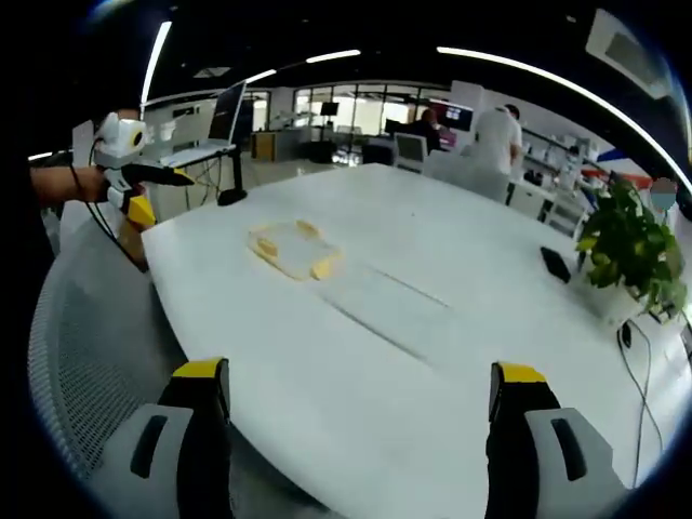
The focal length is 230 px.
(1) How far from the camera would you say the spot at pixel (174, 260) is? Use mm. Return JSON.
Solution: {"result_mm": 345}
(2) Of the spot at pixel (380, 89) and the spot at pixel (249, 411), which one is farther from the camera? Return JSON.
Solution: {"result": "spot at pixel (380, 89)"}
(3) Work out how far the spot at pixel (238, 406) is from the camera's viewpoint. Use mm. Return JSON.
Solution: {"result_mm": 174}
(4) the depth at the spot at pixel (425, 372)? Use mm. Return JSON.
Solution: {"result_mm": 230}
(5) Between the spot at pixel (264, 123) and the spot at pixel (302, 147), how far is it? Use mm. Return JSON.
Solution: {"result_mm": 1488}
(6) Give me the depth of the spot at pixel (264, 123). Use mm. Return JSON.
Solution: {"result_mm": 4934}
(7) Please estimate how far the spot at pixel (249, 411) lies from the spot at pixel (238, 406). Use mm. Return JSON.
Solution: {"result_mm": 13}
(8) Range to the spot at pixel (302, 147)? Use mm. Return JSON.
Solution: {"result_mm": 4885}
